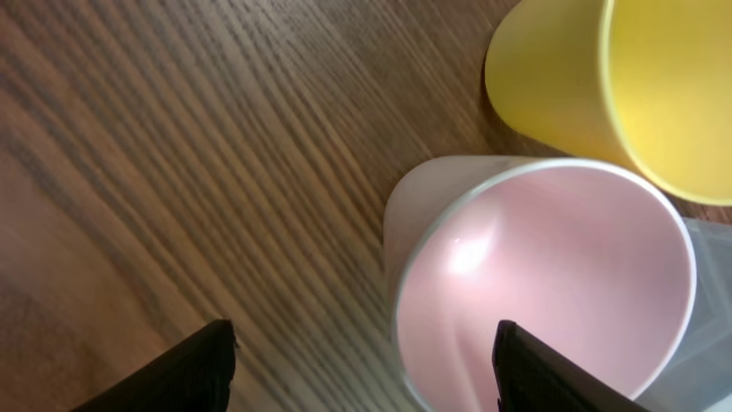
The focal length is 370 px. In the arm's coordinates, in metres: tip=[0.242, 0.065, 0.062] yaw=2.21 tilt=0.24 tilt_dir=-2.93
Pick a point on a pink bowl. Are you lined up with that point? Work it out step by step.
Pink bowl: pixel (542, 244)
Spot straight below the gripper: (348, 242)
Error right in the image ≈ 0.073 m
Error up in the image ≈ 0.009 m
Image right, in the arm's axes = (cos(yaw), sin(yaw)) = (cos(2.21), sin(2.21)) = (-0.597, 0.803)
Image up, in the arm's axes = (-sin(yaw), cos(yaw)) = (-0.803, -0.597)
Move = error right × image right + error up × image up = 0.073 × (-0.597, 0.803) + 0.009 × (-0.803, -0.597) = (-0.051, 0.053) m
Target = tip + move = (0.242, 0.065) + (-0.051, 0.053) = (0.191, 0.118) m
Distance to move = √((-0.051)² + 0.053²) = 0.074 m
Lined up (within 0.02 m)? 0.074 ≥ 0.02, so no
